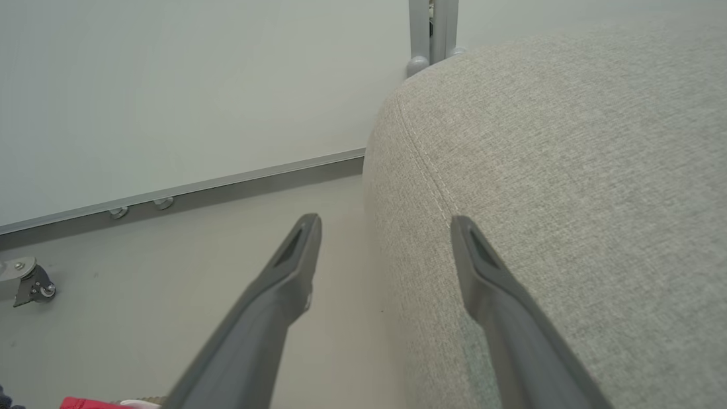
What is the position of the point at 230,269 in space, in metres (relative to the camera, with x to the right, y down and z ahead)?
(-0.233, 0.114, 0.579)

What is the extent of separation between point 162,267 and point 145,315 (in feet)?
0.308

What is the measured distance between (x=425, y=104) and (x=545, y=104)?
83 millimetres

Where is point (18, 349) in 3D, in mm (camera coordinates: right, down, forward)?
(-576, 243, 525)

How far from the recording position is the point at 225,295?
0.542 meters

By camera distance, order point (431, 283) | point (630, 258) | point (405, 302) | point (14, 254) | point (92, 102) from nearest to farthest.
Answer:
point (630, 258) → point (431, 283) → point (405, 302) → point (92, 102) → point (14, 254)

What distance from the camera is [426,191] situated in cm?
19.5

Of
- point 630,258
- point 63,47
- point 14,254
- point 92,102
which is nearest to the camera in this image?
point 630,258

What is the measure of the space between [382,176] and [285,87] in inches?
14.20

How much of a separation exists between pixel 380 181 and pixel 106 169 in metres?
0.581

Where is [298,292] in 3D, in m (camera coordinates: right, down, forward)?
(-0.017, 0.023, 0.086)

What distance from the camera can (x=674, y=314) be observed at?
4.04 inches

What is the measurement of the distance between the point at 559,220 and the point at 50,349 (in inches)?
29.18

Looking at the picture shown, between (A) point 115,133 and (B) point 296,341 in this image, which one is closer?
(B) point 296,341

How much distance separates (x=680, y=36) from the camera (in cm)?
20.8

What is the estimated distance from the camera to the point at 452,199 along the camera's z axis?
0.177 metres

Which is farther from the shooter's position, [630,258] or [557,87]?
[557,87]

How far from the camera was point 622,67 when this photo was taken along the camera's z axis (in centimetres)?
19.3

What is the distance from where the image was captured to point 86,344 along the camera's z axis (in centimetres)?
51.7

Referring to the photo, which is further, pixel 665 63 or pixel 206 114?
pixel 206 114

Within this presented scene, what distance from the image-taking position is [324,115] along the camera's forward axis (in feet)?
1.902

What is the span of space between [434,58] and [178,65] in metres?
0.405

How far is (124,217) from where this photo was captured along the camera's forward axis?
0.718 m
